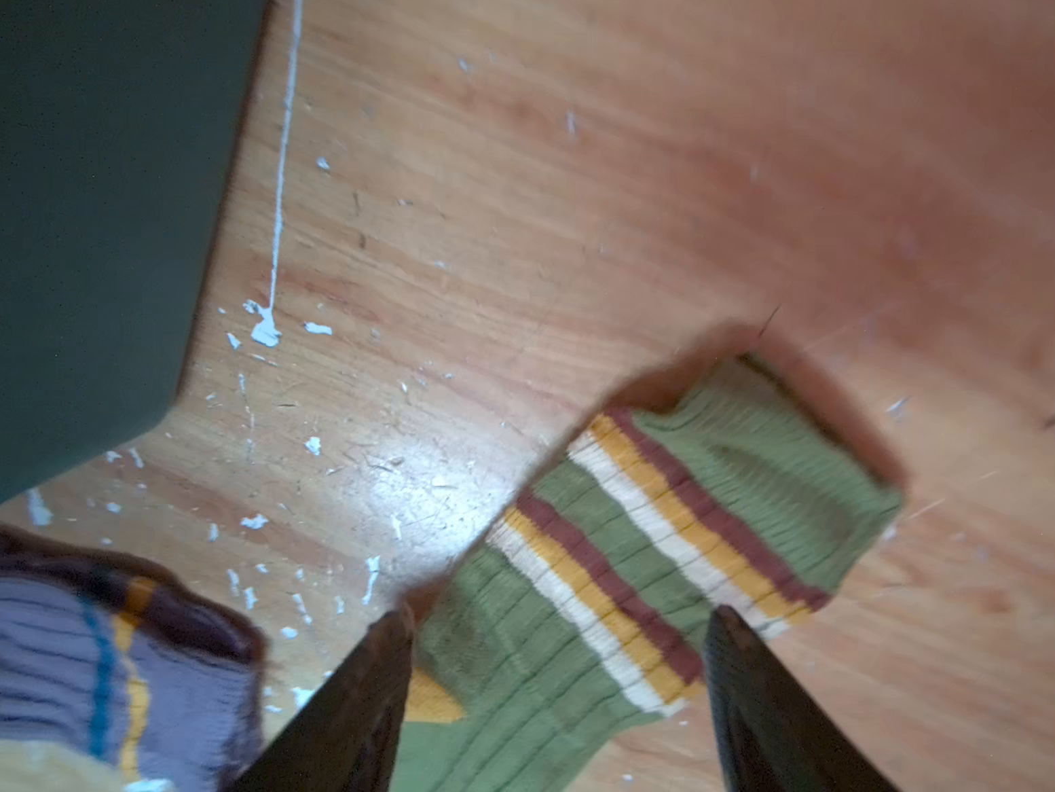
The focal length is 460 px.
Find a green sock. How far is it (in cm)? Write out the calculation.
Location: (700, 507)
Endpoints: (509, 506), (696, 690)
Span in the image = sqrt((696 - 509)^2 + (690 - 506)^2) = 262 px
Physical span: about 9.7 cm
Depth = focal length * physical span / span in the image = 460 * 9.7 / 262 = 17.0 cm
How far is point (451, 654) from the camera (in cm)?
17.7
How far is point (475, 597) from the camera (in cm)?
17.4
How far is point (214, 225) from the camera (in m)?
0.156
